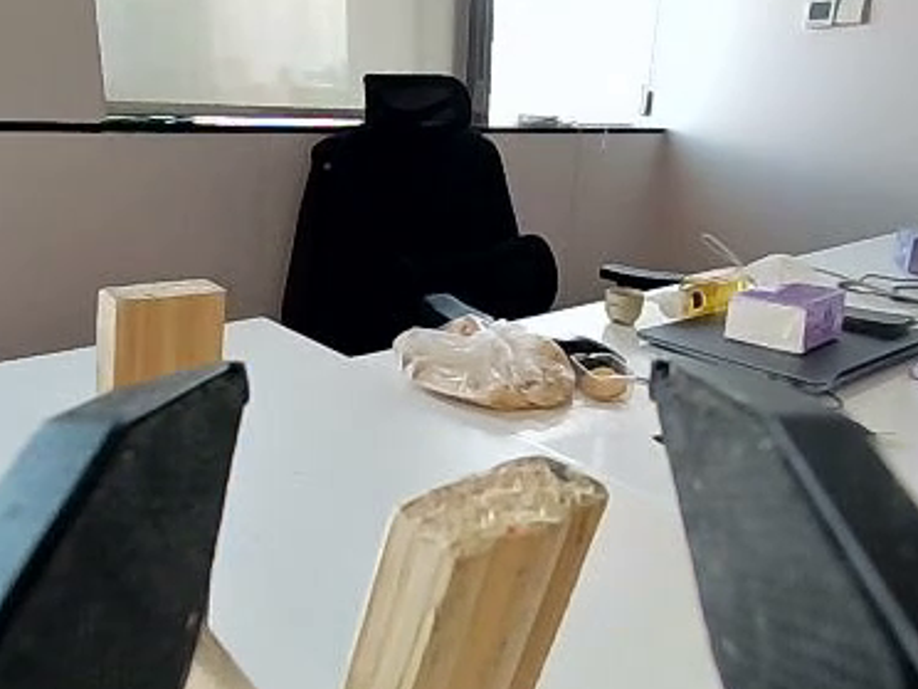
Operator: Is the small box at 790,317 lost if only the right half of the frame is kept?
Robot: no
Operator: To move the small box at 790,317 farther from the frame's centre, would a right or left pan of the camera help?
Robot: left
